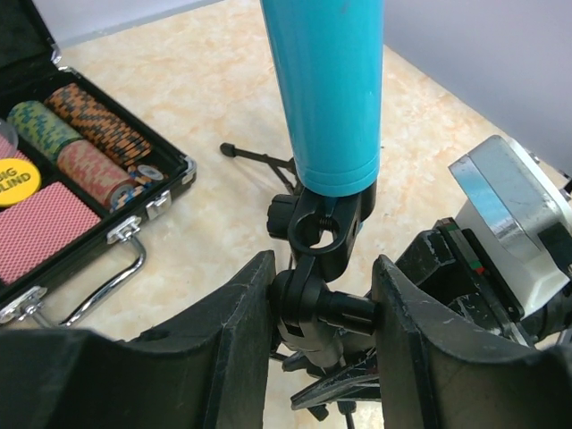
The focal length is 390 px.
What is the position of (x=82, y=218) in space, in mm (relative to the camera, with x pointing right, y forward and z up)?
(-191, 383, -4)

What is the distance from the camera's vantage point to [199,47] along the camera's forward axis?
587 mm

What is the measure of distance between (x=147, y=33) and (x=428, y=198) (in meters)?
0.471

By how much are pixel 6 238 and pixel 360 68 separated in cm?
37.0

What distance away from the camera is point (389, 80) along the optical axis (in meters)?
0.638

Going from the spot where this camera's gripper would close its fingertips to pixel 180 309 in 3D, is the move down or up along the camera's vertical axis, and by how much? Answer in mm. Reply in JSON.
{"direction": "down", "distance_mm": 70}

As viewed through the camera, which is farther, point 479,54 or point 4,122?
point 479,54

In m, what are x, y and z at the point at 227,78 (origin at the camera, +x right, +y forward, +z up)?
(-0.082, 0.563, 0.196)

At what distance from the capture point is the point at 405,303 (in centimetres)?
9.2

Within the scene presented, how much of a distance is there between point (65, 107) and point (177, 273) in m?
0.218

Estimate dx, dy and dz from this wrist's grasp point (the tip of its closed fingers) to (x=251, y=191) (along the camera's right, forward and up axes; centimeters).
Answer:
(-5.3, 31.4, 4.6)

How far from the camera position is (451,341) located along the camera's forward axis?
2.67 inches

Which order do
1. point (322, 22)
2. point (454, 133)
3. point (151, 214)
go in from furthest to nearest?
point (454, 133) → point (151, 214) → point (322, 22)

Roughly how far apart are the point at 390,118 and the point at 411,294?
533 mm

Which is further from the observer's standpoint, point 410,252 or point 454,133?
point 454,133

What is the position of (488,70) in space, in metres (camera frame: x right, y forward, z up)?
(0.363, 0.658, 0.259)

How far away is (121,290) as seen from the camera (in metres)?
0.374

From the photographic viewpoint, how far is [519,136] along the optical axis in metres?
0.674

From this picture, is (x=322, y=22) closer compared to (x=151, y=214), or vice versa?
(x=322, y=22)

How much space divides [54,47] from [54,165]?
0.152 meters

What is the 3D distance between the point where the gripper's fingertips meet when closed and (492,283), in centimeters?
9.0

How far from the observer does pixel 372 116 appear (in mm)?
123

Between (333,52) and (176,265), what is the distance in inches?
13.08

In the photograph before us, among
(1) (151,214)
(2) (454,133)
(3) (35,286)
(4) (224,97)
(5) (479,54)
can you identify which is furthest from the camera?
(5) (479,54)

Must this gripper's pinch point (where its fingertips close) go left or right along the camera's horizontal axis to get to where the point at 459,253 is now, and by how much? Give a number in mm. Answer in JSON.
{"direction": "right", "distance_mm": 70}

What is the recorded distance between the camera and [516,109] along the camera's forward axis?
0.659m

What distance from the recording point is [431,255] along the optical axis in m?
0.182
